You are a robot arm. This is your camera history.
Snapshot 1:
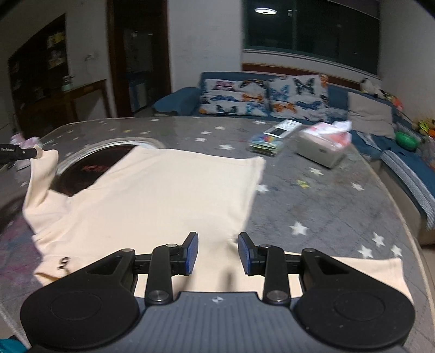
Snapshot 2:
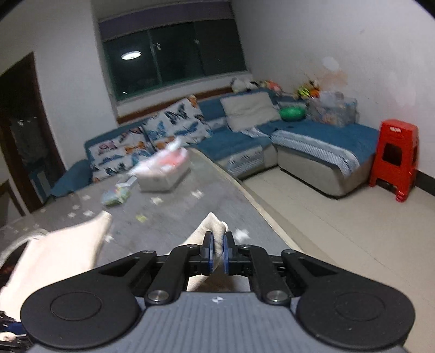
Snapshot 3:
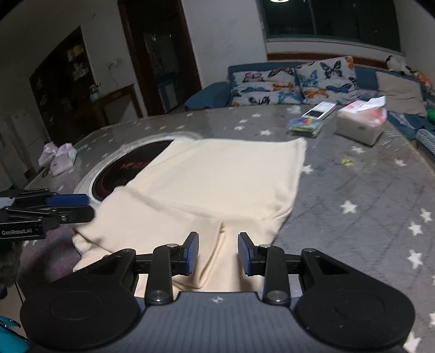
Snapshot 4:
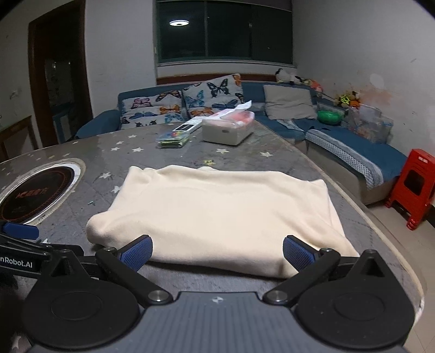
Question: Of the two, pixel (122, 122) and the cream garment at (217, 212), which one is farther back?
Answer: Pixel (122, 122).

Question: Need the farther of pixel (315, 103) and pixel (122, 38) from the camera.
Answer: Pixel (315, 103).

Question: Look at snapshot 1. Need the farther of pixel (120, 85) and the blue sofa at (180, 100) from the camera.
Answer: Pixel (120, 85).

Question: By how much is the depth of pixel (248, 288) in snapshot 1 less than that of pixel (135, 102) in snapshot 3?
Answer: 225.8 centimetres.

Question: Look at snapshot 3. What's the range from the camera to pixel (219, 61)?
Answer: Roughly 188.4 centimetres.

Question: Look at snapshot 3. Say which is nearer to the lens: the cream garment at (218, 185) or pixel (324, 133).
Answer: The cream garment at (218, 185).

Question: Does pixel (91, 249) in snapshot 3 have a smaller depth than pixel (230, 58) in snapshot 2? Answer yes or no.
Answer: Yes.

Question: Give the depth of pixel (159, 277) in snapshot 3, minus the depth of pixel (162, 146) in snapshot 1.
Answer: -38.1 centimetres.

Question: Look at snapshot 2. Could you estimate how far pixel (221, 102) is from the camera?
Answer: Roughly 209.8 centimetres.

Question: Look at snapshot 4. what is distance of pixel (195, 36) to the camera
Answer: Roughly 221.1 centimetres.

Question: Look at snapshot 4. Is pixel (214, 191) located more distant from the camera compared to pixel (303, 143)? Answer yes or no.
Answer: No.

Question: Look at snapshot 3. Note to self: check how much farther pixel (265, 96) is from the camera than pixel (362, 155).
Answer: Roughly 132.6 centimetres.

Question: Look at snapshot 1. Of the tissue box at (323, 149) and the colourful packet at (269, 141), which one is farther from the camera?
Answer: The colourful packet.

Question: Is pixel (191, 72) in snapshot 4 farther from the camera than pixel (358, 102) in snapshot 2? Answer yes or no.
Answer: Yes.

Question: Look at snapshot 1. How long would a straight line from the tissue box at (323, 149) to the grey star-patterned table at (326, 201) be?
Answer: Roughly 12.4 centimetres.

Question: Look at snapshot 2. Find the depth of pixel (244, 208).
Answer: Roughly 31.6 centimetres.

